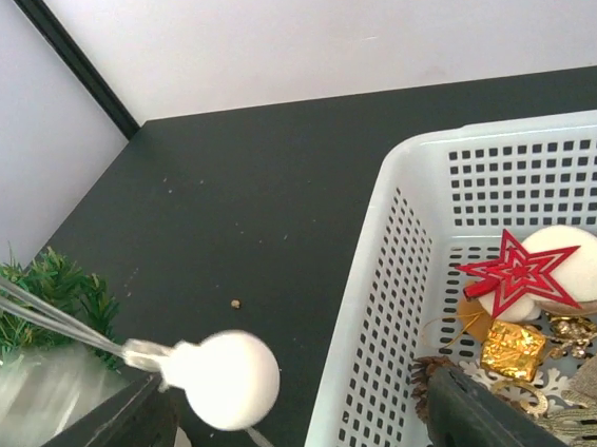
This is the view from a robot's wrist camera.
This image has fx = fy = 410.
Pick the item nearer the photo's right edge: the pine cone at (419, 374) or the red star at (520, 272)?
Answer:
The red star.
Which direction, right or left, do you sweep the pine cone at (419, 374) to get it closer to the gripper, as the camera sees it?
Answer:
Left.
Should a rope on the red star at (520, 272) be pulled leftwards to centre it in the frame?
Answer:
Yes.
